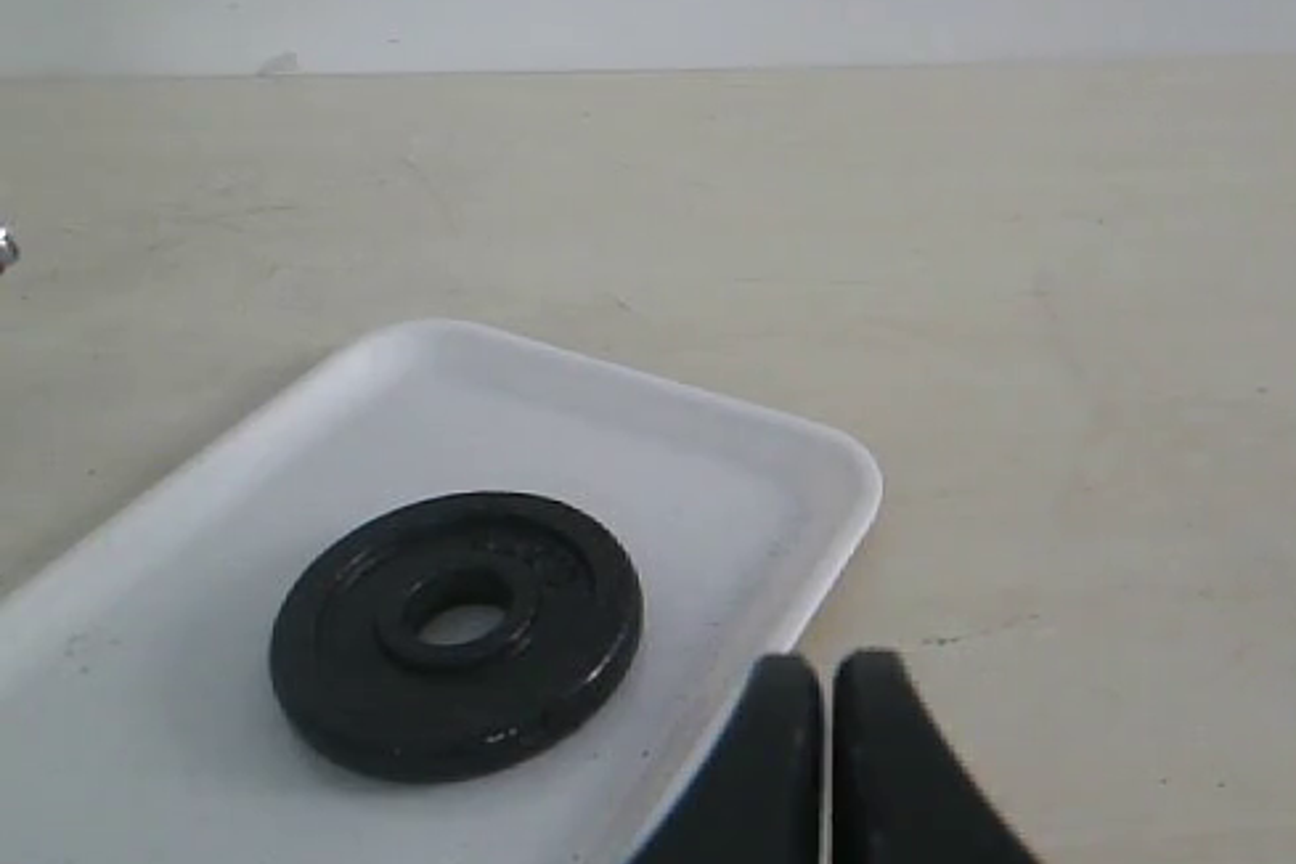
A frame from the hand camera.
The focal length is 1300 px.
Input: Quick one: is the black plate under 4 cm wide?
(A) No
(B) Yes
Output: A
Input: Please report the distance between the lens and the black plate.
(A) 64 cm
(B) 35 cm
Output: B
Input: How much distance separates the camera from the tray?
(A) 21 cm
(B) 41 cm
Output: B
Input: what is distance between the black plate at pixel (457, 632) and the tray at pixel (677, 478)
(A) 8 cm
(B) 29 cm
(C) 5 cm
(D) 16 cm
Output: A
